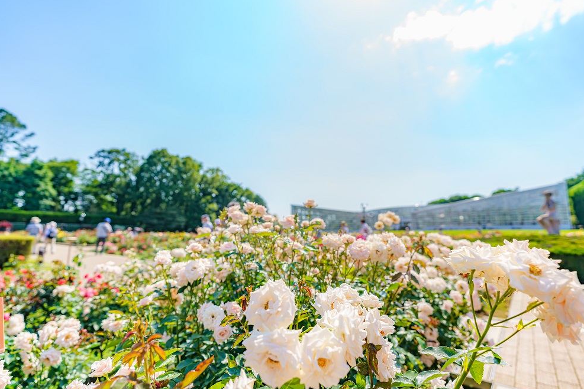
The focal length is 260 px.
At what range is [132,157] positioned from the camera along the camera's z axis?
3100 cm

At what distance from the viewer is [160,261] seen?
194cm

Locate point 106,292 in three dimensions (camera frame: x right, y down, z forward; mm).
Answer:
(-2193, 1159, 3124)

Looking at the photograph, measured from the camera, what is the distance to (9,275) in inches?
149

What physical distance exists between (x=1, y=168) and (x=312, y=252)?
39.9m

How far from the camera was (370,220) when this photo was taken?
47.8ft

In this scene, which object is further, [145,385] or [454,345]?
[454,345]

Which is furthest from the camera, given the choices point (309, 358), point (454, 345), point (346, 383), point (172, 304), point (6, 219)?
point (6, 219)

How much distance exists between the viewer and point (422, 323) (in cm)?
213

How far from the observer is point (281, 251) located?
7.36ft

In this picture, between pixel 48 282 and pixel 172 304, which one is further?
pixel 48 282

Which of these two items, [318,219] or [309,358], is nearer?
[309,358]

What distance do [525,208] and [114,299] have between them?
37436mm

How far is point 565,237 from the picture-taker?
8.95 m

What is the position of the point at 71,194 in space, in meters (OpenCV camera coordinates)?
(-28.34, 0.08, 34.08)

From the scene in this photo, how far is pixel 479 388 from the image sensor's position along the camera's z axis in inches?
88.2

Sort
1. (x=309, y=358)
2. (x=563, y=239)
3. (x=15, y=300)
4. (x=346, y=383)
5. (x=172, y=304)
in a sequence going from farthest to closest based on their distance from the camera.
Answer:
(x=563, y=239) > (x=15, y=300) > (x=172, y=304) > (x=346, y=383) > (x=309, y=358)

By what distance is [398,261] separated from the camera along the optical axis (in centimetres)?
213

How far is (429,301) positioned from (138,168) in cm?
3383

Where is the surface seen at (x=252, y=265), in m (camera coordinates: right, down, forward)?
(-0.27, 0.48, 1.79)

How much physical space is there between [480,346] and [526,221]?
37.1 metres

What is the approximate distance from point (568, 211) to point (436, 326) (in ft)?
113

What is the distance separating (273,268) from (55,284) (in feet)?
10.4
